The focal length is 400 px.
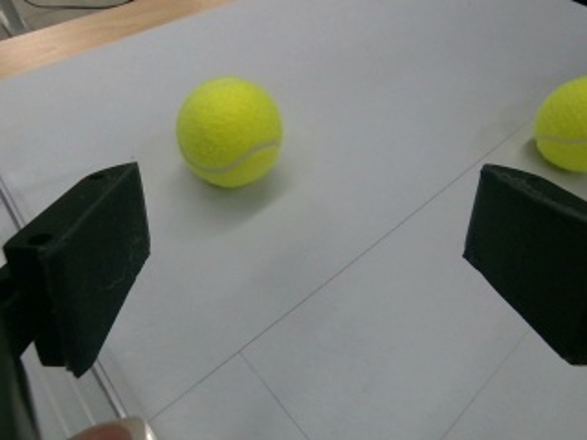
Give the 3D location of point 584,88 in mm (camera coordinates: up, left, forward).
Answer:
(86, -191, 266)

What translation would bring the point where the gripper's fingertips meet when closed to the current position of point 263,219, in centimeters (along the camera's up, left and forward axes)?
(-0.4, 2.1, 14.3)

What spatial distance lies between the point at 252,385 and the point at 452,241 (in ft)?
0.497

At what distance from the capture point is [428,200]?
27.3 centimetres

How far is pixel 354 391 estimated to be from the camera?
0.639 feet

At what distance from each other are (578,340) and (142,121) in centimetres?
29.3

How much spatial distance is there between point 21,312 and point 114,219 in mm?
25

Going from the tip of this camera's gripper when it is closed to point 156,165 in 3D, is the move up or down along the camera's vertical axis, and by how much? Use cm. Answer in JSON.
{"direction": "up", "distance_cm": 3.3}

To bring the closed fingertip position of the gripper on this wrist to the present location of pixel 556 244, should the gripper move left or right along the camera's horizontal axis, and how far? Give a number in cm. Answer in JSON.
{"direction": "right", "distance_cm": 4.9}

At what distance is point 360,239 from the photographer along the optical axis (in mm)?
249

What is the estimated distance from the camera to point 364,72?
35.6 centimetres

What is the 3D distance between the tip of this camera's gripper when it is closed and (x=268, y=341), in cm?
11.9

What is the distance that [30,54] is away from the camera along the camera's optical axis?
14.83 inches

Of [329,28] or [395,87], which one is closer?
[395,87]

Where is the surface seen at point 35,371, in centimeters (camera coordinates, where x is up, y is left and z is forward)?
(-7.2, 12.2, 18.4)

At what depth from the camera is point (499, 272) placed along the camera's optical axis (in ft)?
0.301

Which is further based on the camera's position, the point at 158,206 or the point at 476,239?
the point at 158,206

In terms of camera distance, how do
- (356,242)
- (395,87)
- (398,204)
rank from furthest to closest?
(395,87) → (398,204) → (356,242)

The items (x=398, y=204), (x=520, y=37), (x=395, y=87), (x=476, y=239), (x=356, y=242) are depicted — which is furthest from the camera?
(x=520, y=37)

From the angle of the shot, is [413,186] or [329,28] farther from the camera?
[329,28]

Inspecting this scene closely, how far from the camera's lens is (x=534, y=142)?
12.59 inches

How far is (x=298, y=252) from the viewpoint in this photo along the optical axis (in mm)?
239

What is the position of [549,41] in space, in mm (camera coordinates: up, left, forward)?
(187, -267, 421)

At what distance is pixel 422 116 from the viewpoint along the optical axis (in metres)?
0.325

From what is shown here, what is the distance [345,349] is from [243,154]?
0.392 ft

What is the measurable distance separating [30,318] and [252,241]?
174 mm

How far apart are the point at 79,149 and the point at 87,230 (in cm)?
23.6
